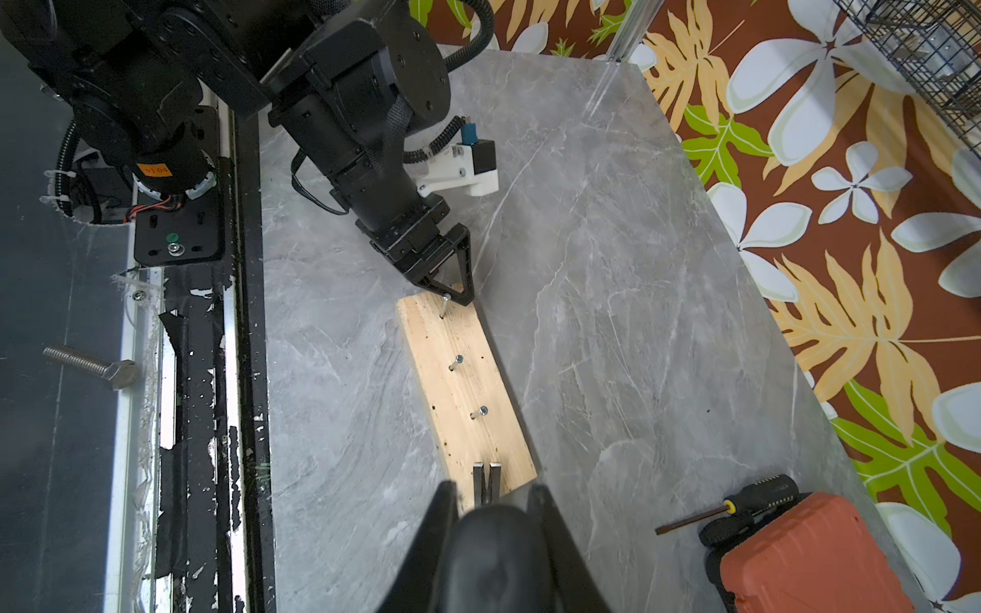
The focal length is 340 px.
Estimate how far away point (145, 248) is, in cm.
34.2
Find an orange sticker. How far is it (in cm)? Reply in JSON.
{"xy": [151, 169], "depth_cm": 32.8}
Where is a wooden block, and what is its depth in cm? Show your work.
Location: (485, 439)
Edge pixels: (426, 407), (501, 380)
Size in pixels = sqrt((501 - 426)**2 + (407 - 380)**2) = 80 px
True size ~ 8.0 cm
Depth = focal length * true size / size in pixels = 340 * 8.0 / 80 = 34.0 cm
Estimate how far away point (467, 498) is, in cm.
31.7
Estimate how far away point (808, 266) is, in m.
0.518
